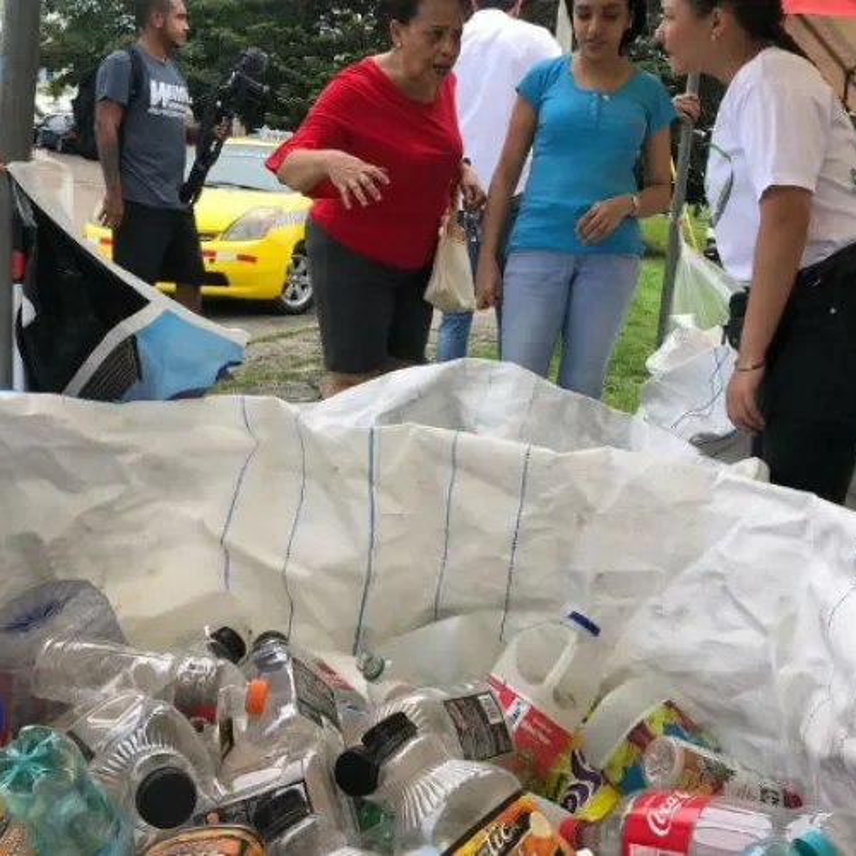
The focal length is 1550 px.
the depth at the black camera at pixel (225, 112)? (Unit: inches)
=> 173.9
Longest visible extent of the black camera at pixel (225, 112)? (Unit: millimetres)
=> 484
